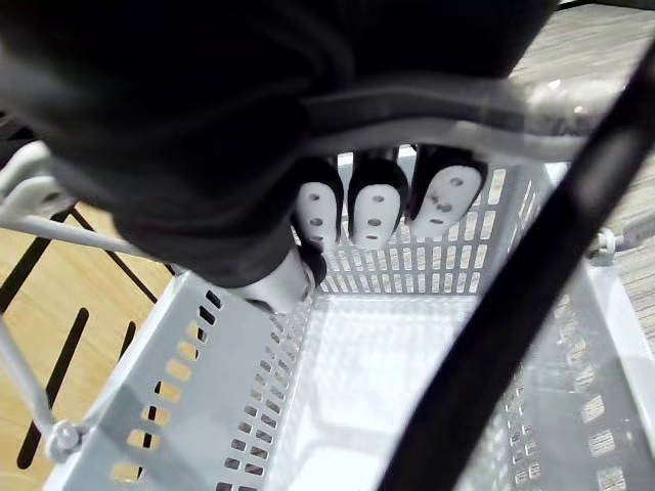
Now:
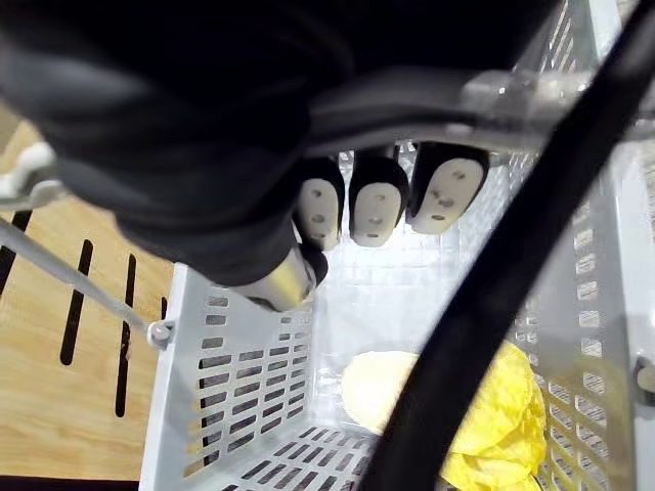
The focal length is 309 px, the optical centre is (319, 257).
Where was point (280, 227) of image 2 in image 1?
on the gripper
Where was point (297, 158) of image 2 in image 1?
on the gripper
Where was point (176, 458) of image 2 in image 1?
out of view
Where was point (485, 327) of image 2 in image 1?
on the gripper
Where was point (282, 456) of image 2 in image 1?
out of view
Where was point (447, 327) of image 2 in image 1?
on the gripper
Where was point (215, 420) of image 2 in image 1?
out of view
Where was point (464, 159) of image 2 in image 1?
on the gripper
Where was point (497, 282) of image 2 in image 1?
on the gripper
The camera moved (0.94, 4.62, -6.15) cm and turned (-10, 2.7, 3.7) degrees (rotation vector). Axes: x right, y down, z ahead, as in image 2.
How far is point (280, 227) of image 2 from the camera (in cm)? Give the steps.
Same point in image 1: it moves with the camera, so can't triangulate
Depth by eye ≈ 7.3 cm
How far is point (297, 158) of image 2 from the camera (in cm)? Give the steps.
Same point in image 1: it moves with the camera, so can't triangulate
Depth by eye ≈ 6.5 cm
